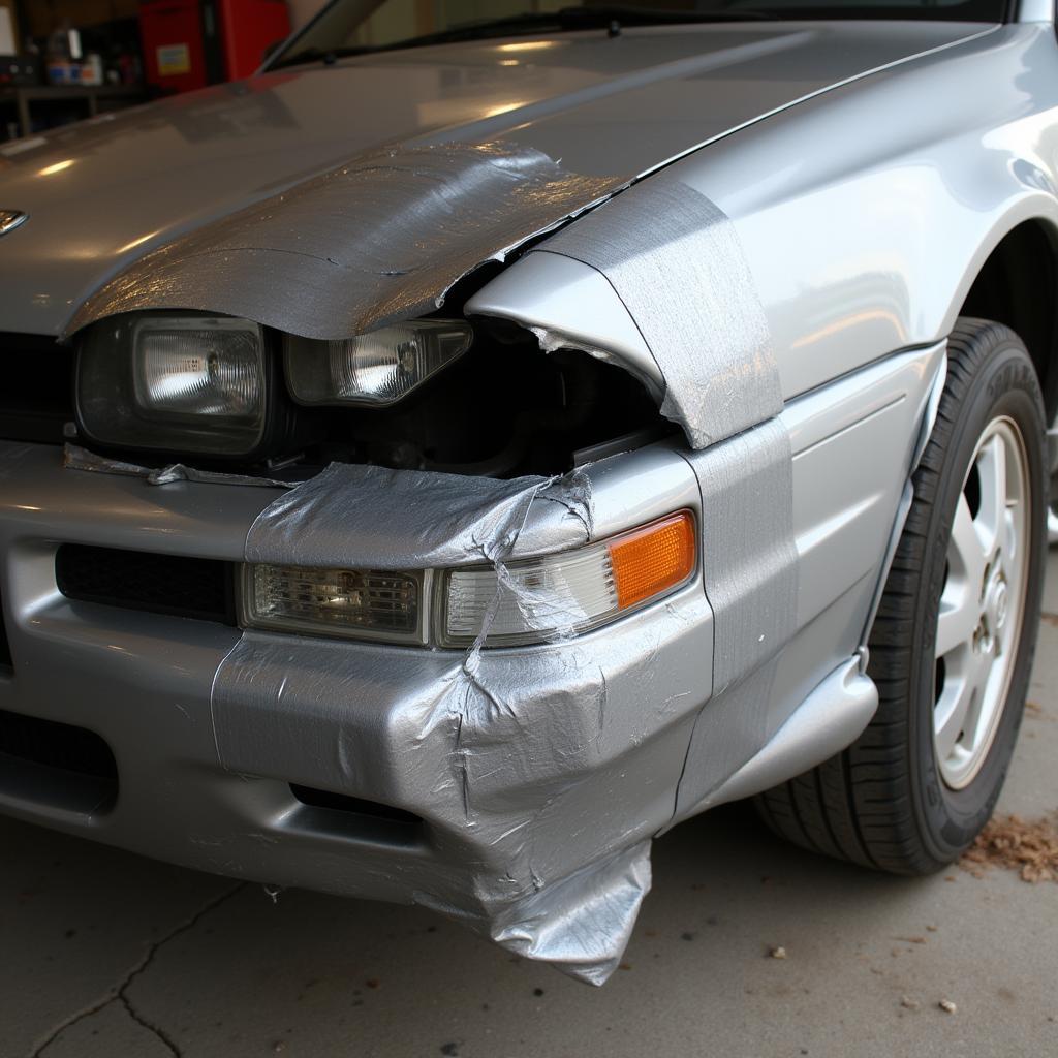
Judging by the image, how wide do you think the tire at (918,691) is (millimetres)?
179 millimetres
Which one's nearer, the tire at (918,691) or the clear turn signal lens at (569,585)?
the clear turn signal lens
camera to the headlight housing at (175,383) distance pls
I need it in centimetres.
164.5 centimetres
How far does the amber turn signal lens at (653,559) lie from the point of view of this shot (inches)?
60.6 inches
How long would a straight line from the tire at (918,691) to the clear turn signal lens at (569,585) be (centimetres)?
62.3 centimetres
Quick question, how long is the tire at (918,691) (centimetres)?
62.1 centimetres
